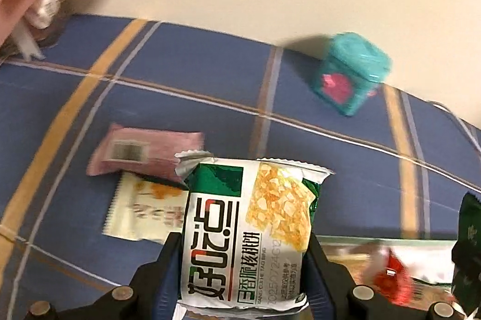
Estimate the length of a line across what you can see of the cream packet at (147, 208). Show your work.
True span ≈ 5.5 cm
Endpoints: (139, 240), (155, 182)
Apparent span = √((155 - 139)² + (240 - 182)²) = 60 px
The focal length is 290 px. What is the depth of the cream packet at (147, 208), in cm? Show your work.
Depth = focal length × true span / apparent span = 290 × 5.5 / 60 = 26.6 cm
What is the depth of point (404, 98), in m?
0.427
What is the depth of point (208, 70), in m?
0.364
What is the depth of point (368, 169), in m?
0.329
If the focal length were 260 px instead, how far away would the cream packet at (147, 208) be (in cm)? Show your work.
Depth = focal length × true span / apparent span = 260 × 5.5 / 60 = 23.8 cm
